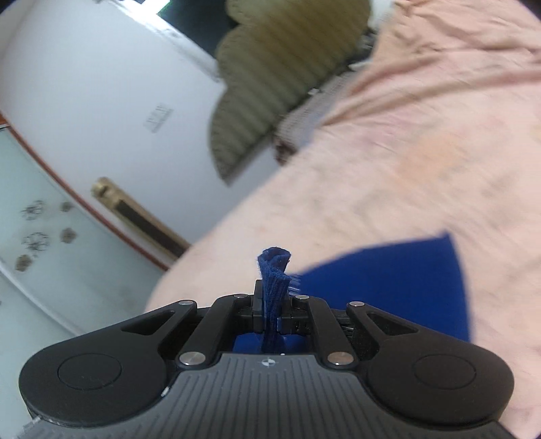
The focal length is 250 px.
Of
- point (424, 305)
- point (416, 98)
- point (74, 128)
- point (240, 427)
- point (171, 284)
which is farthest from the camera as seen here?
point (74, 128)

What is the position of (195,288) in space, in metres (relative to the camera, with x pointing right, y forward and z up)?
(-0.163, 0.529, -0.138)

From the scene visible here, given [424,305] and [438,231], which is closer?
[424,305]

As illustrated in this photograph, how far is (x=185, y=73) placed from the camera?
3.766ft

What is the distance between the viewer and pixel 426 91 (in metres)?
0.282

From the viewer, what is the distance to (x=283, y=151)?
1234 millimetres

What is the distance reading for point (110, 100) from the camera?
1.130 metres

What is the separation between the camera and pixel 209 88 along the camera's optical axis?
120.1 centimetres

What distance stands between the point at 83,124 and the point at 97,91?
9.05 inches

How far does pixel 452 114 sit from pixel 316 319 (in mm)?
315

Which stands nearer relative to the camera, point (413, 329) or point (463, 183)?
point (413, 329)

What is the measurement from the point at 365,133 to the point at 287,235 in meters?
0.220

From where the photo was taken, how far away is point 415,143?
0.881 ft

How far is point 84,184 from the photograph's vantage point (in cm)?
131.6

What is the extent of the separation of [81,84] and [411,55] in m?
1.679

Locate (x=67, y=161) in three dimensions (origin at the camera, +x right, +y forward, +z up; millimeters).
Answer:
(-1328, 1223, 427)

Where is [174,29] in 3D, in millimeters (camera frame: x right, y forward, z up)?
(-546, 1048, 1141)

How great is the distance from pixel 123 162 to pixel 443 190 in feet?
5.121

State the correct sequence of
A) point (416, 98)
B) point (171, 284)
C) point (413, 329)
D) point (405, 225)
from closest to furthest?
1. point (413, 329)
2. point (405, 225)
3. point (416, 98)
4. point (171, 284)

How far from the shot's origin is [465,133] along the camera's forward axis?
0.666 feet

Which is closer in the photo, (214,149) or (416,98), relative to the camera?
(416,98)

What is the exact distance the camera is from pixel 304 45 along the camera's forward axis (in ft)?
3.611

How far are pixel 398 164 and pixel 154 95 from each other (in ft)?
4.514
